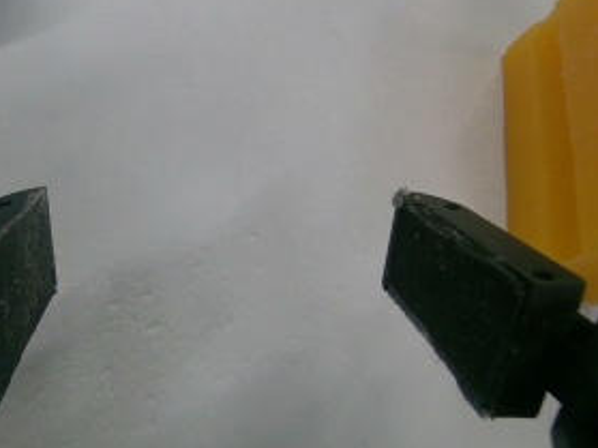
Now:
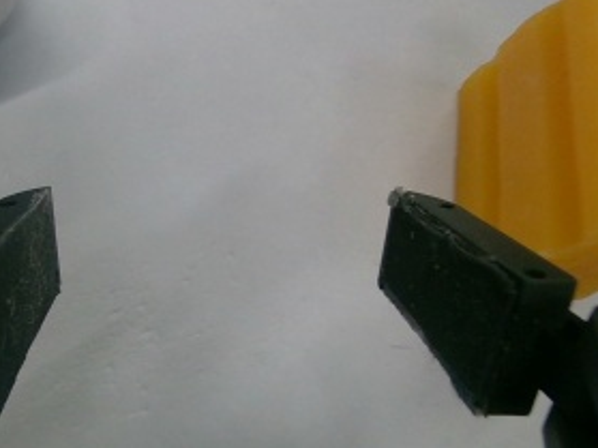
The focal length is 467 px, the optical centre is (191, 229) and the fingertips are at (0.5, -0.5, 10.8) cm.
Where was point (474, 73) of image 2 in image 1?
[523, 35]
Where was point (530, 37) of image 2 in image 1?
out of view
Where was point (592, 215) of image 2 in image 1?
out of view
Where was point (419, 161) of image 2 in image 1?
[463, 133]
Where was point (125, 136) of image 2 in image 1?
[127, 98]
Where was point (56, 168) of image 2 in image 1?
[46, 134]
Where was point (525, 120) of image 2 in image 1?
out of view
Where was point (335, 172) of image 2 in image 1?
[369, 143]
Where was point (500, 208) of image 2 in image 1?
[572, 189]
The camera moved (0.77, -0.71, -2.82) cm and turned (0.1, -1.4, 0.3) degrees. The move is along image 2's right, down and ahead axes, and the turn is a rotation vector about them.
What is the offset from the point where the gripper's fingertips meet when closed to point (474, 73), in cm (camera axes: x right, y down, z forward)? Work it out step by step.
Match in image 1: (523, 35)
Lens distortion: small
Corrected for the turn = (523, 35) rotated by (-0.1, 1.4, -0.3) degrees = (539, 31)
Disparity in x = 539 - 474 = 65 px
Pixels from centre = 539 - 191 = 348 px
Depth = (focal length * move right - pixels from centre * move ahead) / disparity = (467 * 0.77 - 348 * (-2.82)) / 65 = (359.59 - (-981.36)) / 65 = 1340.95 / 65 = 20.6 cm
Right of the camera ~ 12.7 cm
Down from the camera ~ -7.0 cm
From the fingertips = (right, down, depth) - fingertips = (12.7, -7.0, 20.6) - (0.5, -0.5, 10.8) = (12.2, -6.5, 9.8) cm
Between the fingers? no
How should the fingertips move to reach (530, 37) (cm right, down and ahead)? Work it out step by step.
Match in image 1: out of view, so can't triangulate
Depth ~ 17.5 cm
Right of the camera ~ 12.9 cm
Down from the camera ~ -7.3 cm
From the fingertips = (right, down, depth) - fingertips = (12.9, -7.3, 17.5) - (0.5, -0.5, 10.8) = (12.4, -6.8, 6.7) cm
Between the fingers? no
